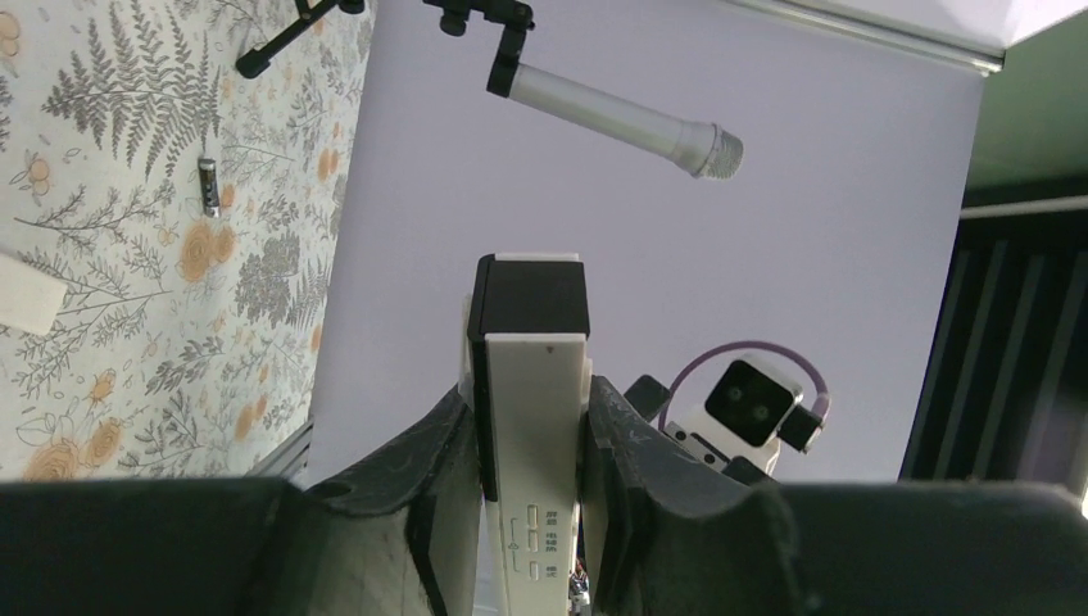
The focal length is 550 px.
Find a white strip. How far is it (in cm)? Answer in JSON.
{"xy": [32, 291], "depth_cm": 25.4}
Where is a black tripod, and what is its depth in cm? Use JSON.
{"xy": [254, 64], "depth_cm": 40.9}
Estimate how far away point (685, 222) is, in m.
0.843
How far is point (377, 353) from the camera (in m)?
0.815
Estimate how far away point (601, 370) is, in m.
0.850
